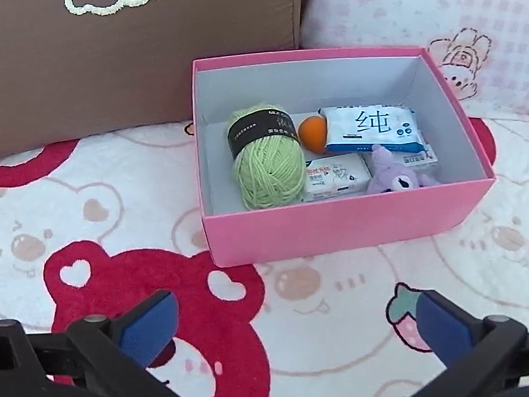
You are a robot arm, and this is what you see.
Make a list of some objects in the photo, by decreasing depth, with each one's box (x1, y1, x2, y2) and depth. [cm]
- pink box: [193, 48, 494, 268], 49.3 cm
- orange ball: [297, 115, 326, 154], 48.3 cm
- small white box: [394, 144, 438, 168], 47.8 cm
- blue white tissue pack: [319, 105, 425, 153], 46.8 cm
- small white box: [303, 153, 371, 202], 46.7 cm
- purple plush toy: [367, 145, 440, 194], 43.7 cm
- green yarn ball: [228, 105, 306, 209], 41.4 cm

